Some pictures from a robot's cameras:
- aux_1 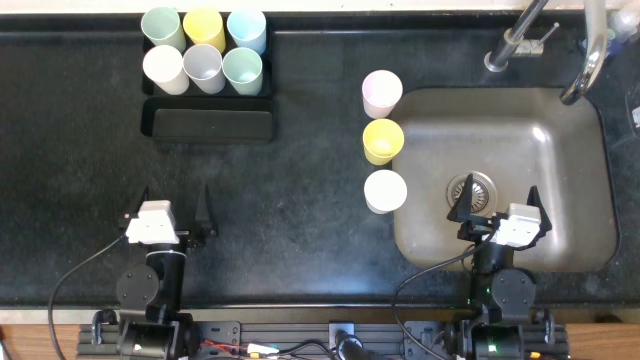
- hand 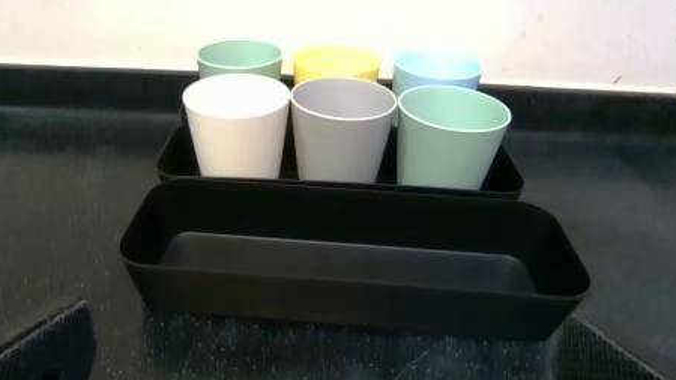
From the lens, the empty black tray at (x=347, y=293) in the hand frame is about 26 cm away.
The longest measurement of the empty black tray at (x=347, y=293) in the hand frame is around 26 cm.
